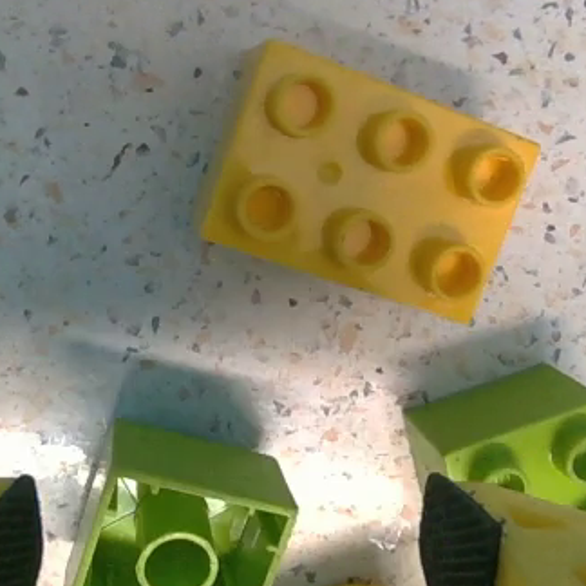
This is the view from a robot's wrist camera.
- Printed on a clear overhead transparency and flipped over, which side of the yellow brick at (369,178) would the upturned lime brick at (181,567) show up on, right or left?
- right
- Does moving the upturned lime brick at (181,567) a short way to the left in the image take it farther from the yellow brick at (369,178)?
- yes
